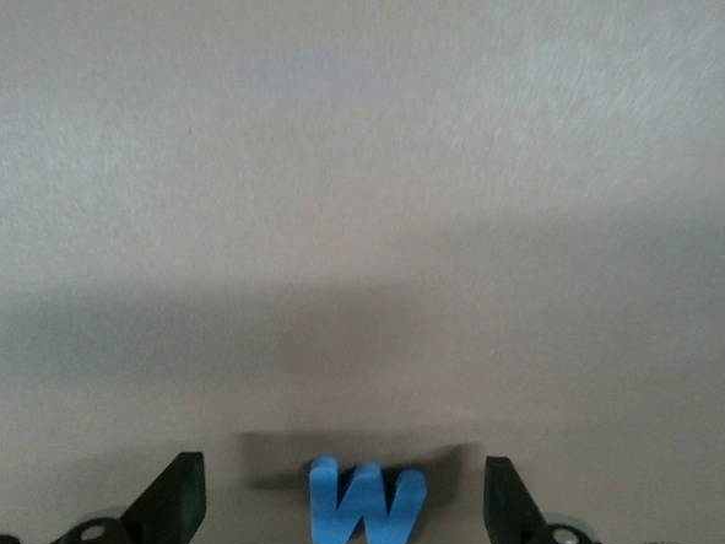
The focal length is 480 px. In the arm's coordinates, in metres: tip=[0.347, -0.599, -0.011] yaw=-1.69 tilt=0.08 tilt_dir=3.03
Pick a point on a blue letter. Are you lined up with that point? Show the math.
Blue letter: at (335, 521)
Spot straight below the gripper: (345, 479)
Error right in the picture: about -0.002 m
Error up in the picture: about -0.007 m
Picture right, in the arm's axes = (cos(yaw), sin(yaw)) = (cos(-1.69), sin(-1.69)) = (-0.119, -0.993)
Picture up, in the arm's axes = (-sin(yaw), cos(yaw)) = (0.993, -0.119)
Move = error right * picture right + error up * picture up = -0.002 * (-0.119, -0.993) + (-0.007) * (0.993, -0.119) = (-0.007, 0.003) m
Goal = tip + move = (0.347, -0.599) + (-0.007, 0.003) = (0.340, -0.596) m
Distance to move = sqrt((-0.007)^2 + 0.003^2) = 0.008 m
Lined up (within 0.02 m)? 0.008 < 0.02, so yes
